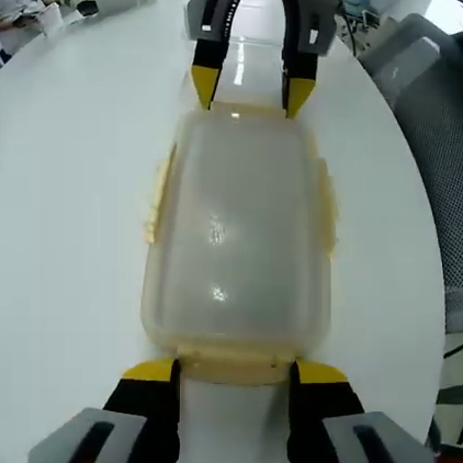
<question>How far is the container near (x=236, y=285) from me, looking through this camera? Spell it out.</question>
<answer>Thirteen centimetres.</answer>
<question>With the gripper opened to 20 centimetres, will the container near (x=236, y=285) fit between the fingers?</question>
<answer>Yes.</answer>
